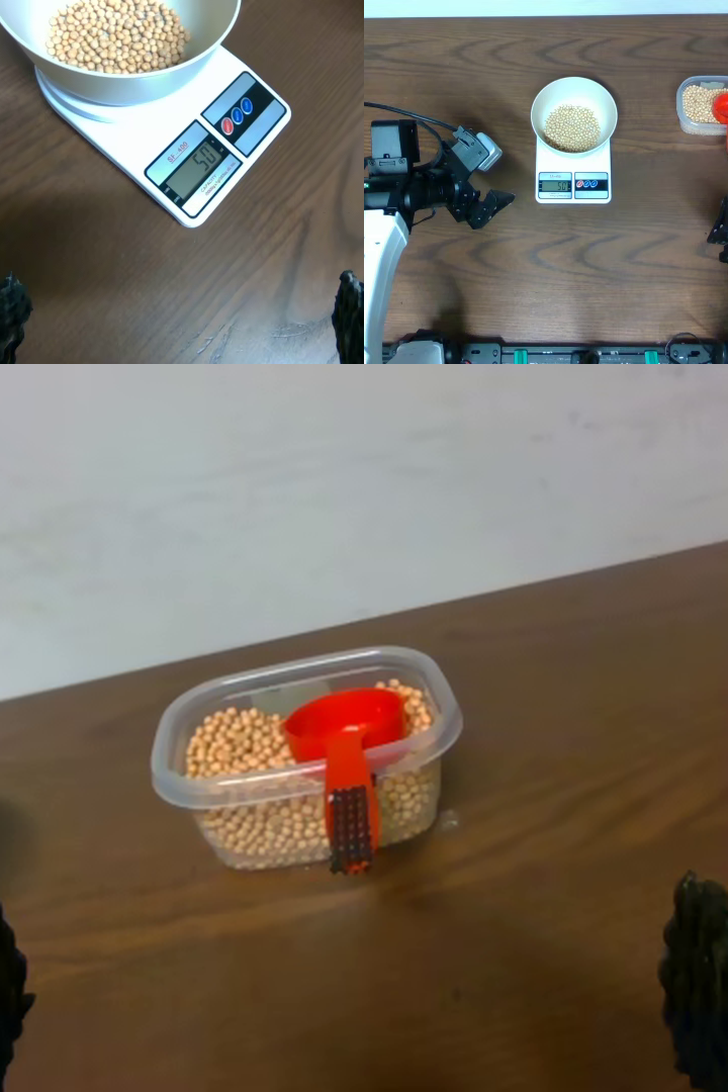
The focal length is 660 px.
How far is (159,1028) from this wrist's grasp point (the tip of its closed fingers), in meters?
0.23

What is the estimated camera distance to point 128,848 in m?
0.39

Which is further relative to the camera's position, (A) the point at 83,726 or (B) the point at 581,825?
(A) the point at 83,726

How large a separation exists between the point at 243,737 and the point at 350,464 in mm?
298

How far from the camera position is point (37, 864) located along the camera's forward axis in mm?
388

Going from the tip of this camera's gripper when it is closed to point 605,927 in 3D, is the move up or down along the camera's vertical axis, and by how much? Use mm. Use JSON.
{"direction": "down", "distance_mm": 53}

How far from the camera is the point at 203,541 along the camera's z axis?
1.842 feet

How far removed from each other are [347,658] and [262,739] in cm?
7.1

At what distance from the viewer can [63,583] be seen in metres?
0.55

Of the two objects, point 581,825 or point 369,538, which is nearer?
point 581,825

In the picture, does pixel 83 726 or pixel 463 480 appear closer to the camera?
pixel 83 726

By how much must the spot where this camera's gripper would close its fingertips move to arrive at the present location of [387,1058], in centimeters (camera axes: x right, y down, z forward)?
(1.4, 9.5, 16.2)

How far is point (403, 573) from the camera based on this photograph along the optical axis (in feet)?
2.01

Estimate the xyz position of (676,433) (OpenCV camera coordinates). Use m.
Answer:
(0.281, -0.266, 0.603)

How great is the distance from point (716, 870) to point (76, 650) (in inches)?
20.65

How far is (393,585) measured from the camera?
24.29 inches

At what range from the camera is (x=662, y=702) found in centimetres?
43.8

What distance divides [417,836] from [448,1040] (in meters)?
0.12

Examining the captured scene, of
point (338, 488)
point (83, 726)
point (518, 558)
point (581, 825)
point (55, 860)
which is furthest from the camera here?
point (518, 558)

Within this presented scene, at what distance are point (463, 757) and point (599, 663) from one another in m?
0.15

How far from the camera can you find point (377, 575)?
2.000ft

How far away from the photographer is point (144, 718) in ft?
1.72

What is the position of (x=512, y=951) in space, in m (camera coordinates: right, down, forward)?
(0.065, 0.098, 0.291)

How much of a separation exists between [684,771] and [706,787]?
0.02m

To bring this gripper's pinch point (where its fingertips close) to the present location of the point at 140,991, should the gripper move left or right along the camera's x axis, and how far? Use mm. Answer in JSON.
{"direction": "left", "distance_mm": 98}

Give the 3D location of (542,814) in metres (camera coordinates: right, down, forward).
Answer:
(0.097, 0.047, 0.363)

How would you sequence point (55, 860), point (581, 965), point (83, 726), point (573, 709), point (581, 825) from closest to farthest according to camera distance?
point (581, 965) → point (581, 825) → point (55, 860) → point (573, 709) → point (83, 726)
